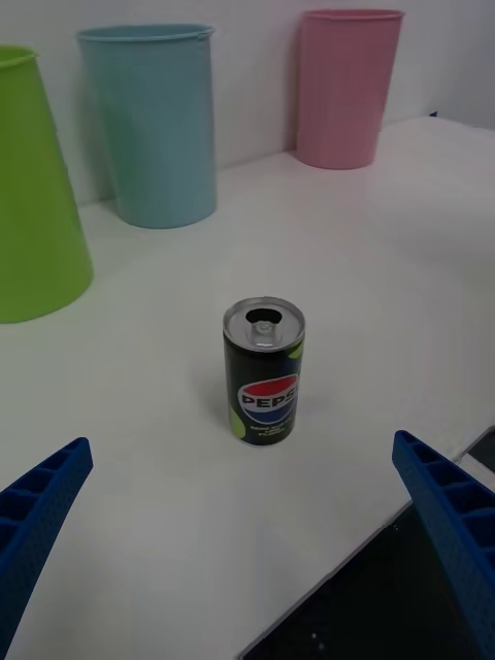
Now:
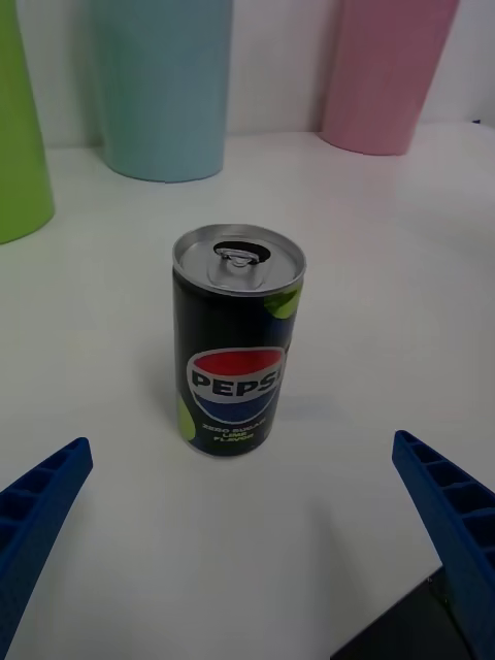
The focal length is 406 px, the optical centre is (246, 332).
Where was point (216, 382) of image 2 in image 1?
[258, 400]
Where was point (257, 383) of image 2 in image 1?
[284, 397]
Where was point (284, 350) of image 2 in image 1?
[297, 374]
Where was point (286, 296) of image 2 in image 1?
[296, 345]
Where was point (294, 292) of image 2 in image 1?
[300, 341]
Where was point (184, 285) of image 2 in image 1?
[232, 345]
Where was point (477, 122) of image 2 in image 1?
[434, 114]
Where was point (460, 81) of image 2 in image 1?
[413, 83]
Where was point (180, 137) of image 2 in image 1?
[182, 191]
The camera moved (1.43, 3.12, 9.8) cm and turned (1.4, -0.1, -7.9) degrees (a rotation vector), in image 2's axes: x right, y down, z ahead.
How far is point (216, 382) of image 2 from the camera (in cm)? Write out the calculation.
Same point in image 1: (258, 400)
Lens distortion: small
Corrected for the turn = (258, 400) rotated by (-1.4, 0.1, 7.9) degrees = (249, 411)
Disparity in x = 249 - 216 = 33 px
Pixels from centre = 249 - 246 = 3 px
Depth = (focal length * move right - pixels from centre * move ahead) / disparity = (406 * 1.43 - 3 * 9.8) / 33 = (580.58 - 29.4) / 33 = 551.18 / 33 = 16.7 cm
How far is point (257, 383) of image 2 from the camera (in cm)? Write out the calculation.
Same point in image 1: (284, 397)
Lens distortion: small
Corrected for the turn = (284, 397) rotated by (-1.4, 0.1, 7.9) degrees = (275, 412)
Disparity in y = 412 - 383 = 29 px
Pixels from centre = 412 - 332 = 80 px
Depth = (focal length * move down - pixels from centre * move ahead) / disparity = (406 * 3.12 - 80 * 9.8) / 29 = (1266.72 - 784) / 29 = 482.72 / 29 = 16.6 cm
